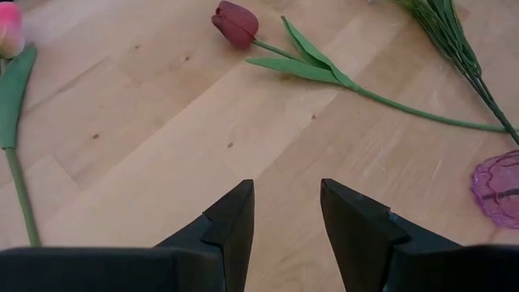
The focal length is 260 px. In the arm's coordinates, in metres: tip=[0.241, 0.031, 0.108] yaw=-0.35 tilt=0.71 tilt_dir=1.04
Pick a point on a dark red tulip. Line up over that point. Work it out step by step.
Dark red tulip: at (235, 20)
Where the gripper would land: (252, 219)
Offset right in the picture ≈ -0.021 m
Offset up in the picture ≈ 0.184 m
Picture right, in the arm's axes = (cos(yaw), sin(yaw)) = (cos(-0.35), sin(-0.35)) = (0.939, -0.343)
Picture up, in the arm's axes = (-sin(yaw), cos(yaw)) = (0.343, 0.939)
Move = offset right · picture right + offset up · picture up = -0.021 · (0.939, -0.343) + 0.184 · (0.343, 0.939) = (0.043, 0.180) m
Goal = tip + move = (0.241, 0.031) + (0.043, 0.180) = (0.284, 0.211) m
Length of the move = √(0.043² + 0.180²) = 0.185 m
Lined up before the move (within 0.02 m)? 0.185 ≥ 0.02, so no
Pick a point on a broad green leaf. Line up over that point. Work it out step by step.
Broad green leaf: at (287, 66)
Where the gripper would land: (252, 219)
Offset right in the picture ≈ 0.032 m
Offset up in the picture ≈ 0.147 m
Picture right, in the arm's axes = (cos(yaw), sin(yaw)) = (cos(-0.35), sin(-0.35)) = (0.939, -0.343)
Picture up, in the arm's axes = (-sin(yaw), cos(yaw)) = (0.343, 0.939)
Move = offset right · picture right + offset up · picture up = 0.032 · (0.939, -0.343) + 0.147 · (0.343, 0.939) = (0.080, 0.127) m
Goal = tip + move = (0.241, 0.031) + (0.080, 0.127) = (0.321, 0.158) m
Length of the move = √(0.080² + 0.127²) = 0.150 m
Lined up before the move (within 0.02 m)? 0.150 ≥ 0.02, so no
